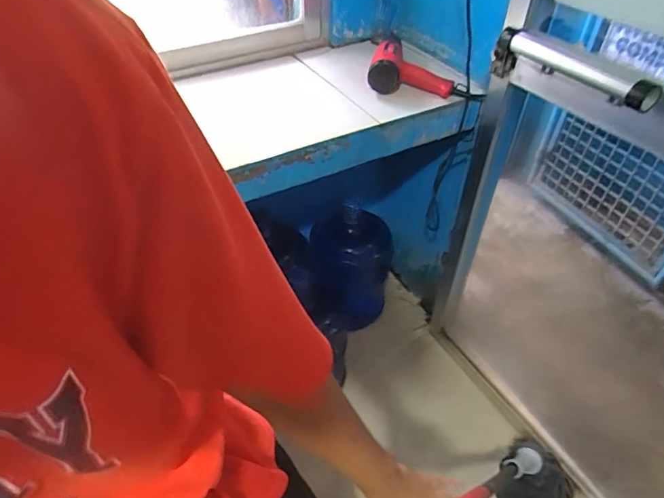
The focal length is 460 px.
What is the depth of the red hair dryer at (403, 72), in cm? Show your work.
Edge pixels: (379, 42), (450, 96)
True span ≈ 20.6 cm
Span in the image = sqrt((450 - 379)^2 + (96 - 42)^2) = 89 px
Depth = focal length * true span / span in the image = 460 * 20.6 / 89 = 106.5 cm
